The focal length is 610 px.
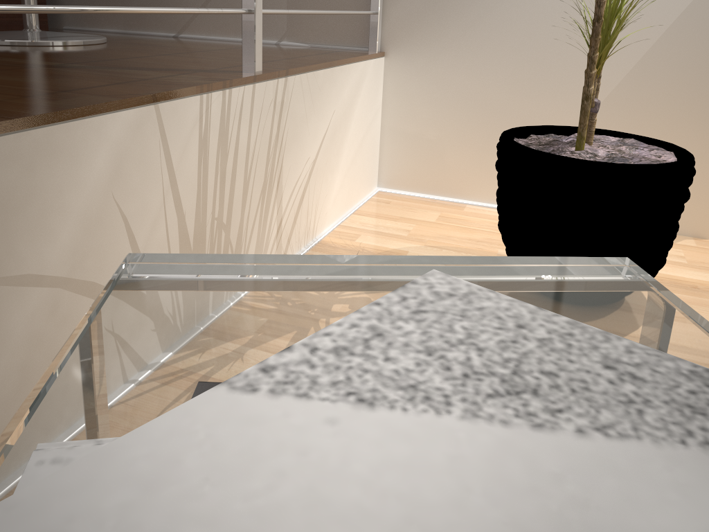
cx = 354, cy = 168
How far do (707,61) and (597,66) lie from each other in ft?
1.85

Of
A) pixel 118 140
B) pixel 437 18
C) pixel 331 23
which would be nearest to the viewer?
pixel 118 140

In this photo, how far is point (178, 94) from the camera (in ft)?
3.08

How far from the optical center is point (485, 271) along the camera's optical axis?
46 centimetres

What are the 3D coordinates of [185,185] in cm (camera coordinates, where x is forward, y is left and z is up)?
(99, 27, -3)

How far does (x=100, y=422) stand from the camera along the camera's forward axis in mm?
277

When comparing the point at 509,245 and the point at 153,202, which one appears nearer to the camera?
the point at 153,202

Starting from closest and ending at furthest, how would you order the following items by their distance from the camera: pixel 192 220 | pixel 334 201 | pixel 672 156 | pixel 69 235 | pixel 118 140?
pixel 69 235 < pixel 118 140 < pixel 192 220 < pixel 672 156 < pixel 334 201

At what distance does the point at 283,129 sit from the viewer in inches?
51.1

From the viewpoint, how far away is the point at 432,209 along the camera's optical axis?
1.84 meters

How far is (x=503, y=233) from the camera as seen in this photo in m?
1.27

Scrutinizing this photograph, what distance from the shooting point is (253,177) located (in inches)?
47.1

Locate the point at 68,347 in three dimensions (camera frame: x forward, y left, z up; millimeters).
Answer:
(335, 158, -98)

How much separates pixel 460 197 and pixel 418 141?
0.72 ft

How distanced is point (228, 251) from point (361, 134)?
731 mm

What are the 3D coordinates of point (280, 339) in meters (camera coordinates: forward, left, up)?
(0.35, 0.04, -0.10)

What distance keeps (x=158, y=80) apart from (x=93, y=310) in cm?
72

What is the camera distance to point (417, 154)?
1931 mm

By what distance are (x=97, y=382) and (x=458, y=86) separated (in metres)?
1.63

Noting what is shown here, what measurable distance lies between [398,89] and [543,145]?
0.70m

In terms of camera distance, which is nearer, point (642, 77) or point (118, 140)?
point (118, 140)

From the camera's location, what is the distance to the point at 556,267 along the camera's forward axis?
0.47 meters

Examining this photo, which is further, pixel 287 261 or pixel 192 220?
pixel 192 220
